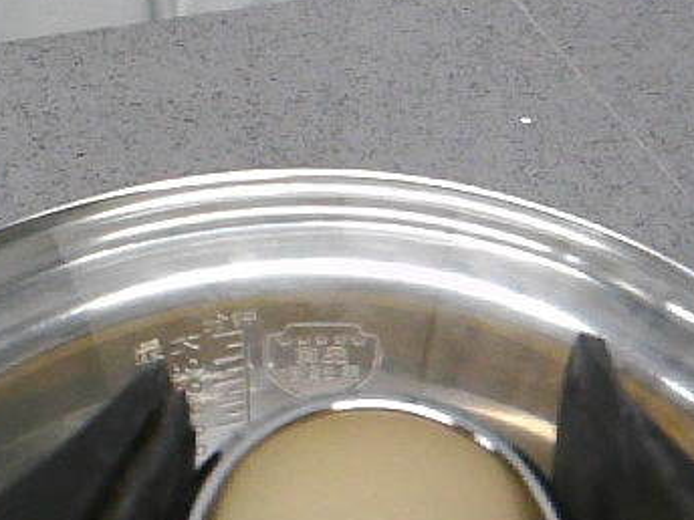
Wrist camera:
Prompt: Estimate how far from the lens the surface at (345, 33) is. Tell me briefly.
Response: Roughly 0.502 meters.

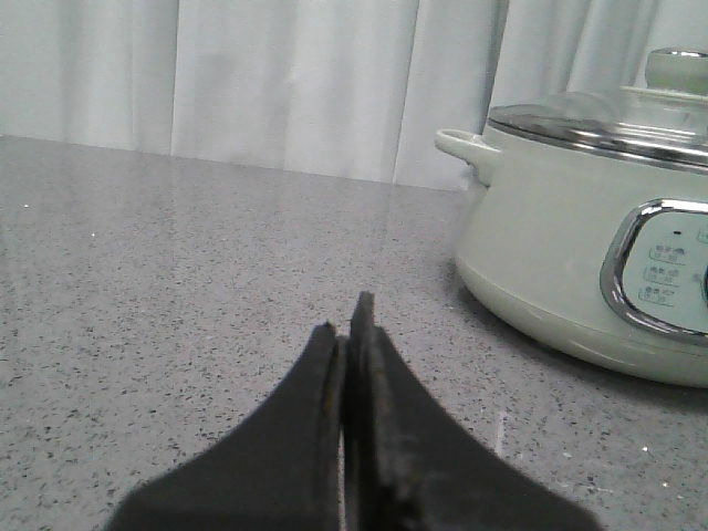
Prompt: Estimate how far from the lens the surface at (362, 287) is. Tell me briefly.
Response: Roughly 0.417 meters.

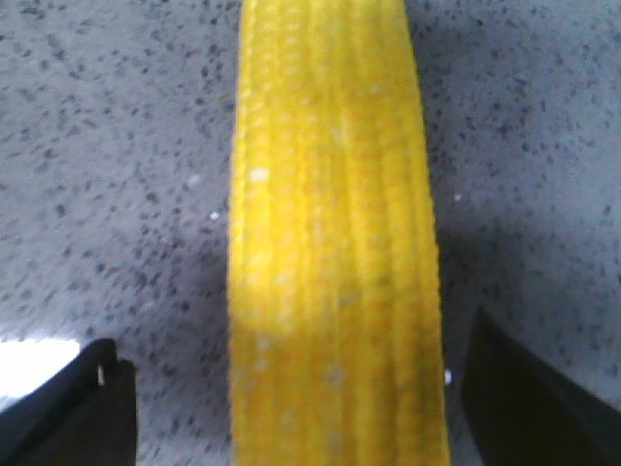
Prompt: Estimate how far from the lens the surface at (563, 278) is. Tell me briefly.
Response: Roughly 0.175 meters.

